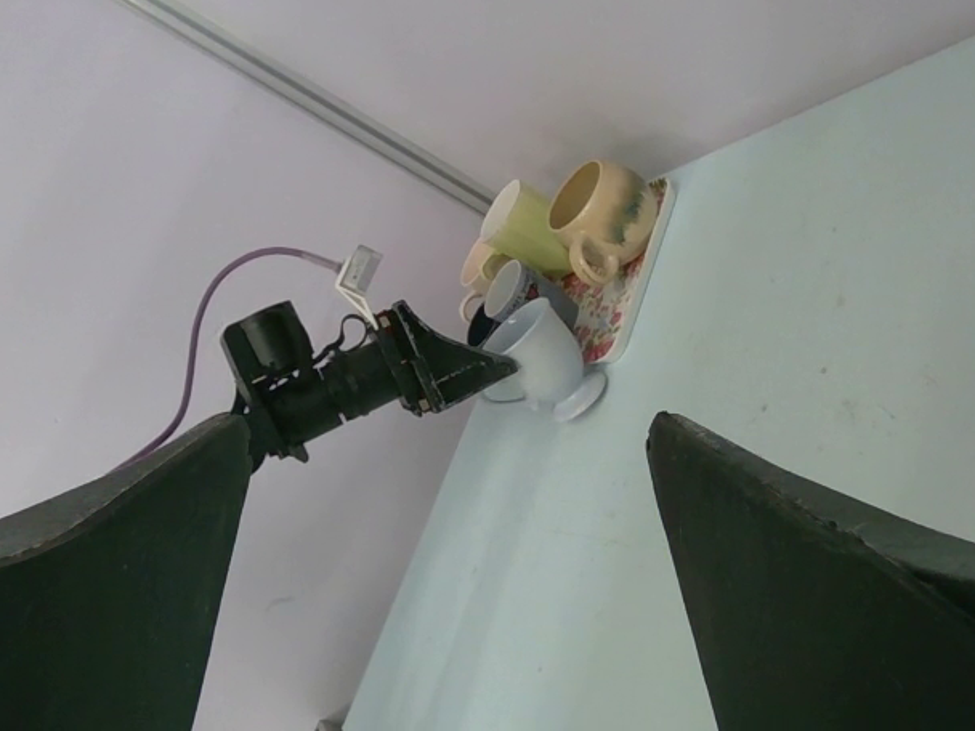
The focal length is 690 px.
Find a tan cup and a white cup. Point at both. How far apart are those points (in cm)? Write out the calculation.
Tan cup: at (603, 210), depth ≈ 66.5 cm
White cup: at (533, 339), depth ≈ 61.8 cm
Difference in the image plane ≈ 14.5 cm
Depth difference = 66.5 - 61.8 = 4.7 cm
Total distance = sqrt(difference in the image plane^2 + depth difference^2) = sqrt(14.5^2 + 4.7^2) = 15.2 cm
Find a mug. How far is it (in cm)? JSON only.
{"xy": [523, 286], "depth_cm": 72.9}
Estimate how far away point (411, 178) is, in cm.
97.3
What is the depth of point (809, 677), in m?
0.08
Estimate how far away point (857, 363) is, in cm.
42.2
